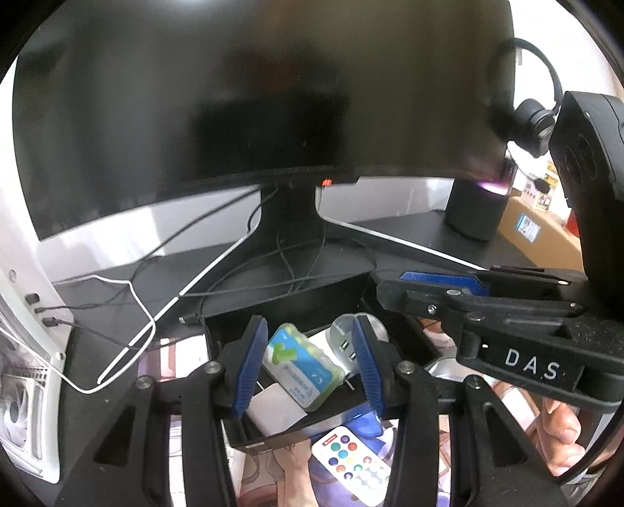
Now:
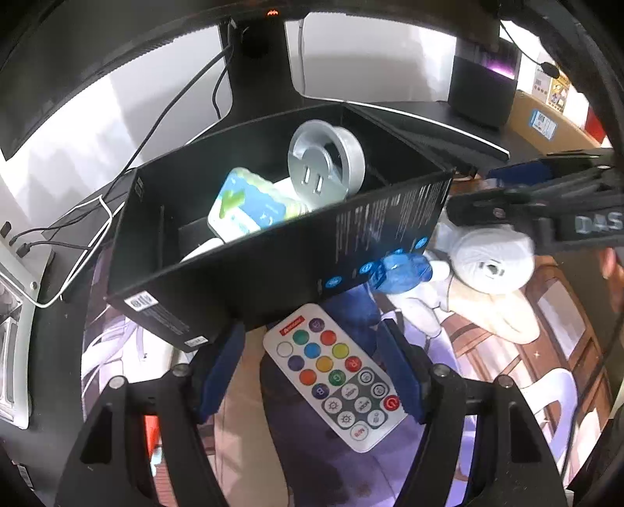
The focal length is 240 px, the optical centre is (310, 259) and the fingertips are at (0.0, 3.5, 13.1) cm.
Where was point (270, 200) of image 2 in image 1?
[319, 365]
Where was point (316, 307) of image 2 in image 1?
[344, 429]
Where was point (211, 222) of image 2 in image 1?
[265, 364]
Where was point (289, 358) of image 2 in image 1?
[329, 459]
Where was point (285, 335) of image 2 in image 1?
[326, 446]
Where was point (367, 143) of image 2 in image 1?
[387, 318]
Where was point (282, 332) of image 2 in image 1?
[324, 444]
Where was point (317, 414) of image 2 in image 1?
[346, 488]
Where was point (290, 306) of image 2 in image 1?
[328, 429]
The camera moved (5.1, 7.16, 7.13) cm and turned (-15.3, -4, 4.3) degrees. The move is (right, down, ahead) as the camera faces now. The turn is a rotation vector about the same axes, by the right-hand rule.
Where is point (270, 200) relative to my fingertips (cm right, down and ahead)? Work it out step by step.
Match in image 1: (319, 365)
Lens distortion: too large to triangulate
Depth ≈ 13.9 cm
Right of the camera = (x - centre x) × depth / focal length = (270 - 310) × 13.9 / 240 = -2.3 cm
Down from the camera = (y - centre y) × depth / focal length = (200 - 259) × 13.9 / 240 = -3.4 cm
Offset = (right, down, depth) - fingertips = (-2.3, -3.4, 13.9) - (0.0, 3.5, 13.1) = (-2.3, -6.9, 0.8) cm
Would the fingertips close on that exact spot? no
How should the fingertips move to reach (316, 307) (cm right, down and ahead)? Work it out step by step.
Match in image 1: (344, 429)
Lens distortion: too large to triangulate
Depth ≈ 13.8 cm
Right of the camera = (x - centre x) × depth / focal length = (316 - 310) × 13.8 / 240 = 0.3 cm
Down from the camera = (y - centre y) × depth / focal length = (307 - 259) × 13.8 / 240 = 2.8 cm
Offset = (right, down, depth) - fingertips = (0.3, 2.8, 13.8) - (0.0, 3.5, 13.1) = (0.3, -0.7, 0.7) cm
Would the fingertips close on that exact spot? maybe
